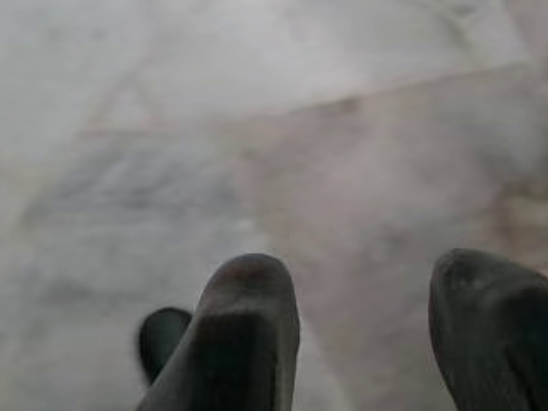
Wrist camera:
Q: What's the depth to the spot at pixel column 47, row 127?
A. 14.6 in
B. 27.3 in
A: B
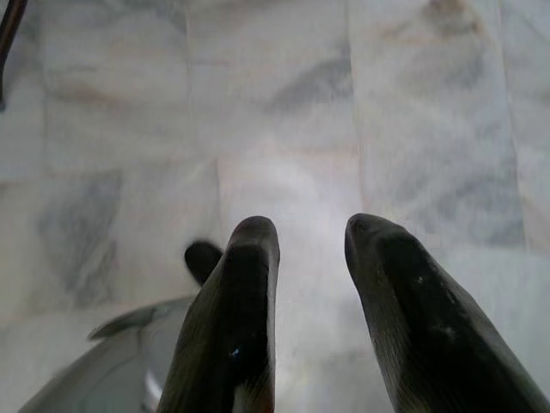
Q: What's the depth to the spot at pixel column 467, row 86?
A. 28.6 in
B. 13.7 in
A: A
